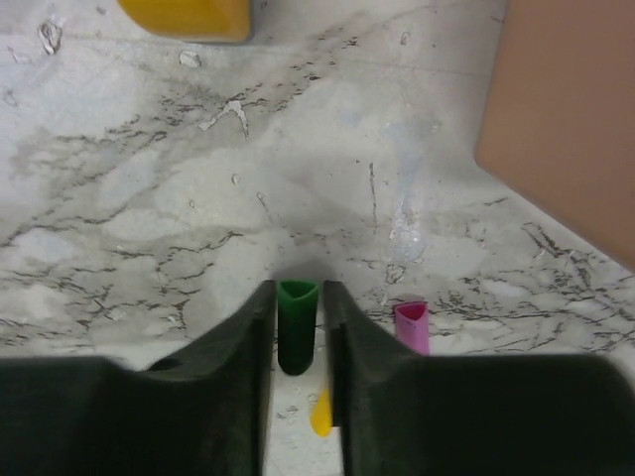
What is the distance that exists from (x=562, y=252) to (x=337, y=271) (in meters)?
0.086

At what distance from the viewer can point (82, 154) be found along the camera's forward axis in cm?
13.1

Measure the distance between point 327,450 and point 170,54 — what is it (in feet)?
0.605

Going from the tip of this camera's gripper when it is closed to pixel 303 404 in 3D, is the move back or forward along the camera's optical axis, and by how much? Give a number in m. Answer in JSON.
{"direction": "forward", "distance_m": 0.030}

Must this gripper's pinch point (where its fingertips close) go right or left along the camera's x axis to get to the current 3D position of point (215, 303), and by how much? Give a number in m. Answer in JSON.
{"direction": "left", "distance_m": 0.035}

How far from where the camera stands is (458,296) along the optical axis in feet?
0.509

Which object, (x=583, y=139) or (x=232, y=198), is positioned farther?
(x=232, y=198)

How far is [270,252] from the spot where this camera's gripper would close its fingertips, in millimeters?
18

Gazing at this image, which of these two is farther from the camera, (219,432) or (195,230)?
(195,230)

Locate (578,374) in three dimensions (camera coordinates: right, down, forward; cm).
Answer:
(2.3, 1.2, 3.4)

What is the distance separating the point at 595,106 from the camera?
75mm

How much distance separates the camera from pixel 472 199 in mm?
139

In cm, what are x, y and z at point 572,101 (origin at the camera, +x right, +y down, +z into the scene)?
(5.4, -3.0, 8.2)

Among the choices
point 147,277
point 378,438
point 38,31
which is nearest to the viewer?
point 378,438

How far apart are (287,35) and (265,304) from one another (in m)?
0.082

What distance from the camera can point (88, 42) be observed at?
117 millimetres

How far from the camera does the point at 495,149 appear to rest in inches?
4.70

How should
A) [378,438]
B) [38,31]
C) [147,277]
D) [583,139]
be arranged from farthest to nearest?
[147,277] > [38,31] > [583,139] > [378,438]

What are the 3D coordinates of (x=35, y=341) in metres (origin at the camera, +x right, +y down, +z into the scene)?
(-0.120, 0.043, 0.163)

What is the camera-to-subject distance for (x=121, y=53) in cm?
11.8

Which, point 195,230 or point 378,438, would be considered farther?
point 195,230

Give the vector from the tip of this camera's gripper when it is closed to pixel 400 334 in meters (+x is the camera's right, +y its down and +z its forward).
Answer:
(0.040, 0.020, 0.010)

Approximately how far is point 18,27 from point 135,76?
3.5 centimetres

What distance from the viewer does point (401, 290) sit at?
6.06 inches

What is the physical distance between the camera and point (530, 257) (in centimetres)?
14.8

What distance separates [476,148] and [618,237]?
69 mm

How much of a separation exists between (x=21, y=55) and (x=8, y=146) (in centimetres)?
3.1
